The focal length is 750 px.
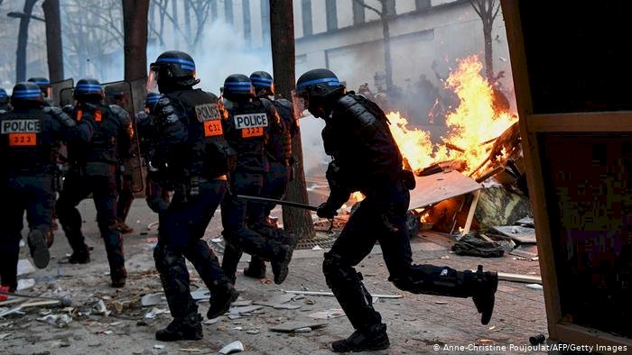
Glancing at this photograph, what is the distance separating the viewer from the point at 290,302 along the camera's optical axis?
6.35 m

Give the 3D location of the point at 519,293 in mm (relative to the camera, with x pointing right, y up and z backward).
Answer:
(1704, -971, -6262)

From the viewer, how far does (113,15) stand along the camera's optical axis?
57.8 meters

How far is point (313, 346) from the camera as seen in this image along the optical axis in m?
5.04

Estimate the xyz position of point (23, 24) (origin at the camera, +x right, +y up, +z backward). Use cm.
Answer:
(-973, 508, -2486)

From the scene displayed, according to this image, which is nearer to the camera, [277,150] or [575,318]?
[575,318]

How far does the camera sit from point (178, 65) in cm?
548

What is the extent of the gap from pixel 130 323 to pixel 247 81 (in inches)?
97.6

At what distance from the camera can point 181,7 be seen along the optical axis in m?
50.1

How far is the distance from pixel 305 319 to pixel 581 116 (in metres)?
3.18

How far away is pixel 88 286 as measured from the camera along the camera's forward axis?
7.38 metres

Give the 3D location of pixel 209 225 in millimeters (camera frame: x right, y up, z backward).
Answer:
(-1581, -720, -11156)

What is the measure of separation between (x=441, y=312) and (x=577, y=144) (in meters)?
2.76

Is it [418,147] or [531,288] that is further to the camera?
[418,147]

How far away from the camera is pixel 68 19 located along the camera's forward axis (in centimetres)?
5897

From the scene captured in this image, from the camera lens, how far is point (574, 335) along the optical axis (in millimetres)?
3443

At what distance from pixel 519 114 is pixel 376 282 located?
3726mm

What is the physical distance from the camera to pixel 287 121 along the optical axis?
7758 millimetres

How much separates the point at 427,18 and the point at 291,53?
23.8 meters

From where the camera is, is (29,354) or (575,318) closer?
(575,318)

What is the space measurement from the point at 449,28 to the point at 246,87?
24735mm

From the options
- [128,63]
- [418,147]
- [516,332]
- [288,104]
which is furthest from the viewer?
[128,63]

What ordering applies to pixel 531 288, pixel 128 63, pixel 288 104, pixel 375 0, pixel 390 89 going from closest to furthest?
pixel 531 288
pixel 288 104
pixel 128 63
pixel 390 89
pixel 375 0
